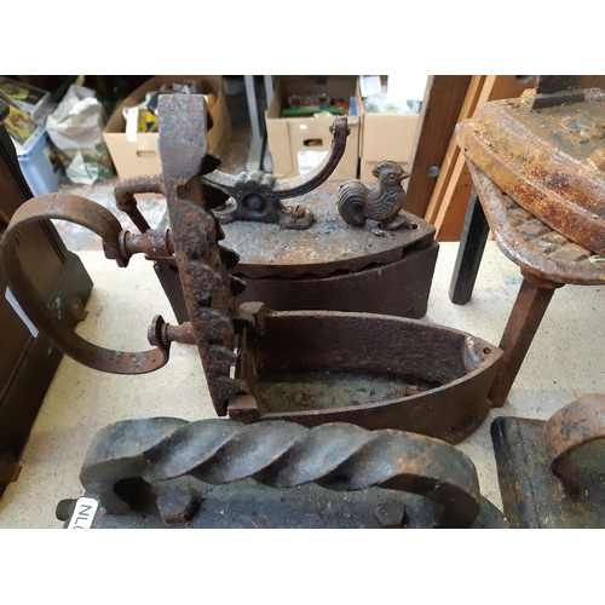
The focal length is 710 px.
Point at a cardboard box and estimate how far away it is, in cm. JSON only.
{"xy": [148, 142], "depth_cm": 187.5}
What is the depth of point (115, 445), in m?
0.855
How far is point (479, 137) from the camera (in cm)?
107.9
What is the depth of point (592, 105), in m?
1.093
